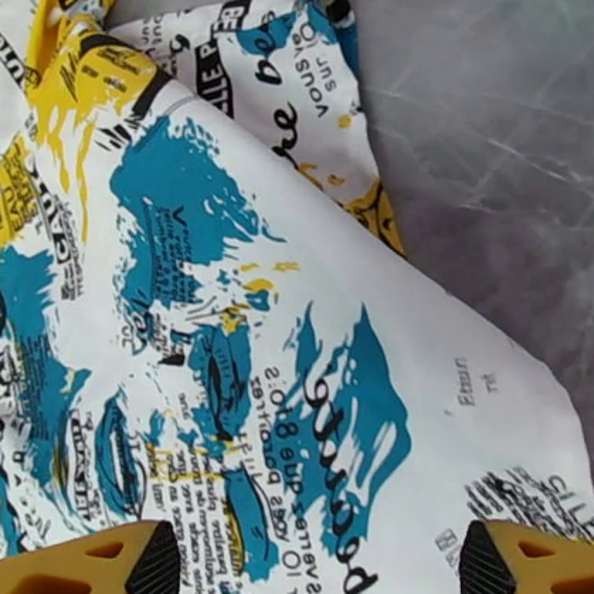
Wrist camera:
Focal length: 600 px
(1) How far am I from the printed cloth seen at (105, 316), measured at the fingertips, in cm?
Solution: 20.3cm from the fingertips.
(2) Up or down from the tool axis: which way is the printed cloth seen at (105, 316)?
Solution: Shift down.
